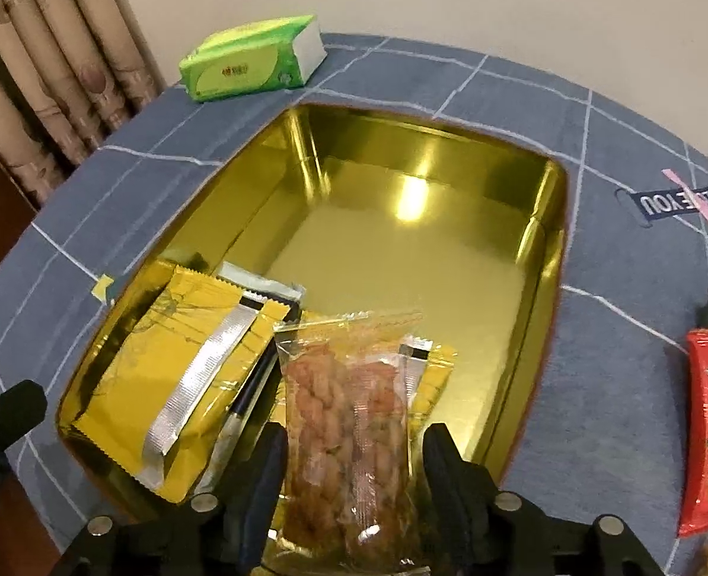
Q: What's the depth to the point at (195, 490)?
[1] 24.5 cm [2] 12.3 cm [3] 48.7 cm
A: 2
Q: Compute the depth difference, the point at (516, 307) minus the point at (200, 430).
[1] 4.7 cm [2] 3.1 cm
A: 1
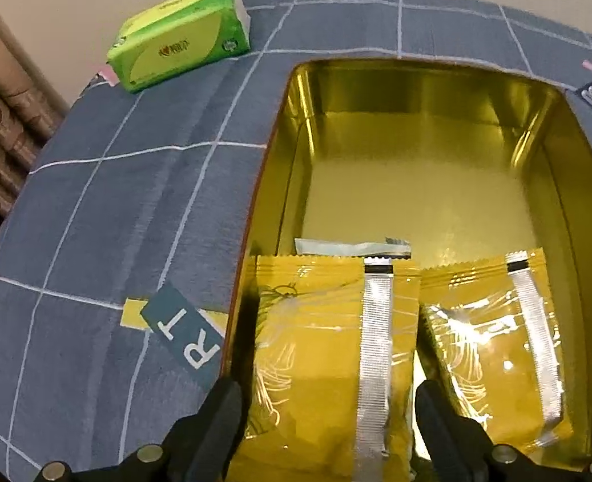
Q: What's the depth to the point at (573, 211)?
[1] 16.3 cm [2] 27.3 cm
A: 1
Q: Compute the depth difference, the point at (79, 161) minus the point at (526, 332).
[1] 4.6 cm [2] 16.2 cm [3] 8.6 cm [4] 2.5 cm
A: 2
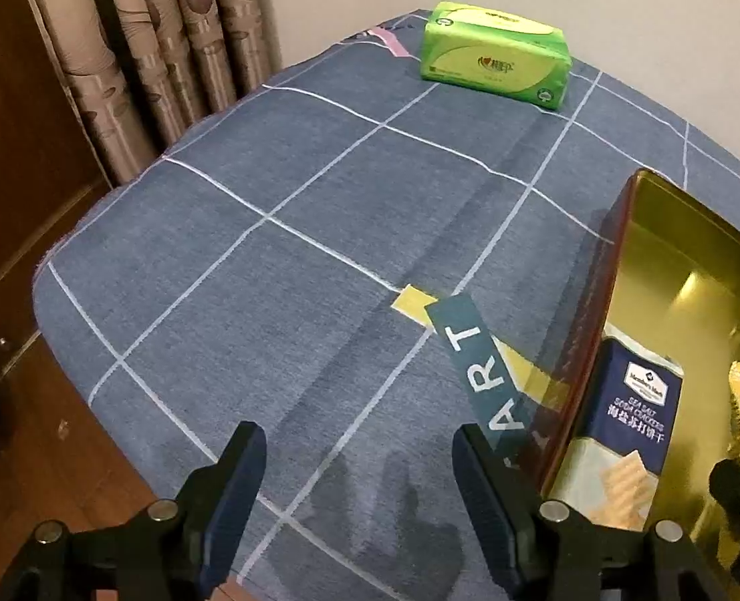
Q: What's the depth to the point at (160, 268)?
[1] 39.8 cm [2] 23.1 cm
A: 2
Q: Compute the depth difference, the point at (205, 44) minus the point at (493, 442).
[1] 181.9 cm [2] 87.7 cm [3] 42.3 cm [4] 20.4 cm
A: 3
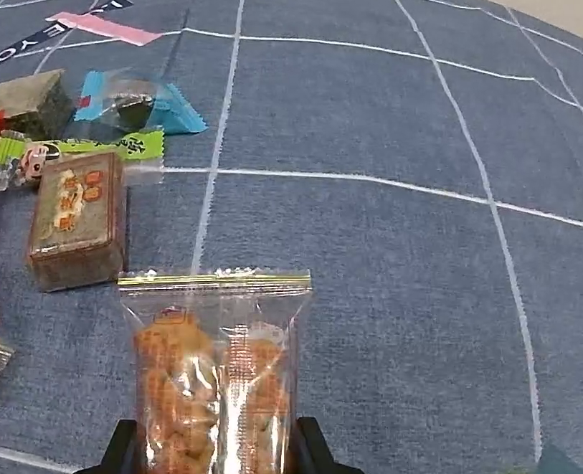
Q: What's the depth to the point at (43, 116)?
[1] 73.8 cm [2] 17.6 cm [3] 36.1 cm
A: 2
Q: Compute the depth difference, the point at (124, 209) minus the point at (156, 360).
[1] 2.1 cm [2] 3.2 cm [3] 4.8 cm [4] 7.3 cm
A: 3
